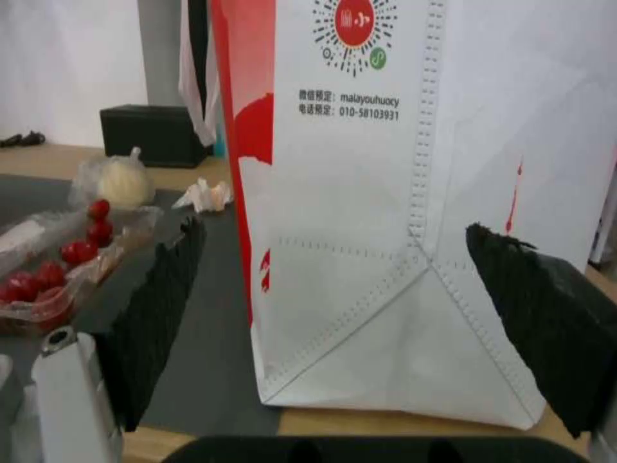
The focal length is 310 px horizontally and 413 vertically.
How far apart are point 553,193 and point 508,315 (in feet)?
0.356

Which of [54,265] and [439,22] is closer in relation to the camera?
[439,22]

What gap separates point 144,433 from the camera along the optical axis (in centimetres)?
22.5

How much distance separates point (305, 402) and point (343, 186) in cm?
11.7

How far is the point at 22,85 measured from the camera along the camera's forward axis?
854 mm

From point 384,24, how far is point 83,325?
0.556ft

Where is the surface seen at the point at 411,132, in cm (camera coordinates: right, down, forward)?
(5.8, -4.2, 17.8)

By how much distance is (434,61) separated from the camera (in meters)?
0.171

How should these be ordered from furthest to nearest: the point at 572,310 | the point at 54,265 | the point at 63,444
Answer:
the point at 54,265 → the point at 572,310 → the point at 63,444

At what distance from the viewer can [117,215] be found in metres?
0.450

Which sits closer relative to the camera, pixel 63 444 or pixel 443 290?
pixel 63 444

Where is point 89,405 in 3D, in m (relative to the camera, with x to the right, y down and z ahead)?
(-0.043, 0.025, 0.060)

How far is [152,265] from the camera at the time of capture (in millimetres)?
92

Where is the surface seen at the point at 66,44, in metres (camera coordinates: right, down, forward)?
(-0.631, -0.365, 0.810)

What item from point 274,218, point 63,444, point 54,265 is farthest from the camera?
point 54,265

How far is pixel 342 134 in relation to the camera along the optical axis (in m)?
0.184

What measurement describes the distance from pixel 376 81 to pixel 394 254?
3.02 inches

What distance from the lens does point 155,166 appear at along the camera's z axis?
0.728m

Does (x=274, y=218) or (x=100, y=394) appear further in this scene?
(x=274, y=218)

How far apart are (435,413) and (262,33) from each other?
8.57 inches

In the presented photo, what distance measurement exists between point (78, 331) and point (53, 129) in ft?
3.503

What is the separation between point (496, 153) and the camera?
17.3cm

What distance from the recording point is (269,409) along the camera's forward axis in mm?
235
